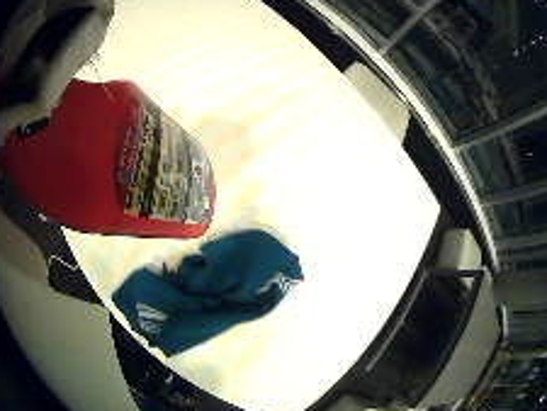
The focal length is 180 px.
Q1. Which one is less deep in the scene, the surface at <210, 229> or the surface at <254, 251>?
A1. the surface at <254, 251>

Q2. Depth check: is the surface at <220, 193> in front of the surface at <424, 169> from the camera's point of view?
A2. yes

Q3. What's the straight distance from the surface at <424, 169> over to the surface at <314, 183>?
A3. approximately 2232 mm

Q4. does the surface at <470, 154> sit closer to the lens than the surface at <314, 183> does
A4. no

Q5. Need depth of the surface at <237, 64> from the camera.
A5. approximately 418 mm

